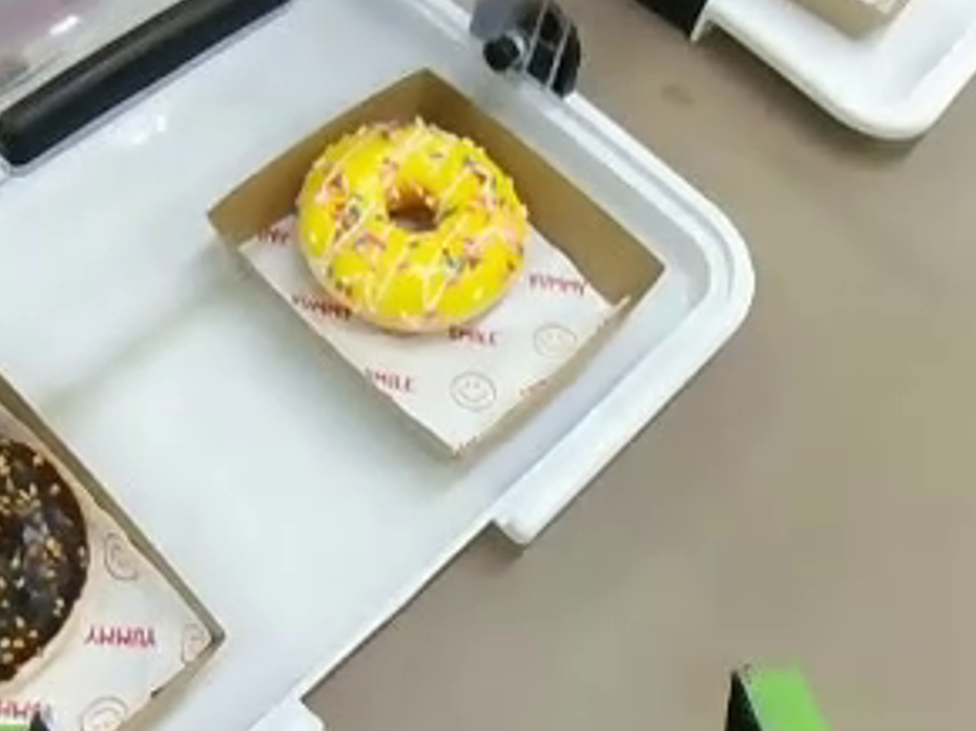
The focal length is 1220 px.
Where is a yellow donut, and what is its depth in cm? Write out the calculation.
Location: (410, 226)
Edge pixels: (300, 226), (524, 226)
Apparent size = 524 − 300 = 224 px
Real size ≈ 9.1 cm
Distance from the camera = focal length × real size / apparent size = 1220 × 9.1 / 224 = 49.6 cm
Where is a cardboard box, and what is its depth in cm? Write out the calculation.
Location: (501, 370)
Edge pixels: (307, 138), (572, 374)
Apparent size = √((572 − 307)² + (374 − 138)²) = 355 px
Real size ≈ 14.7 cm
Distance from the camera = focal length × real size / apparent size = 1220 × 14.7 / 355 = 50.5 cm
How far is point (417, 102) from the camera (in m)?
0.527
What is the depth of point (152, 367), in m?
0.474
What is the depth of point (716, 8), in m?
0.582
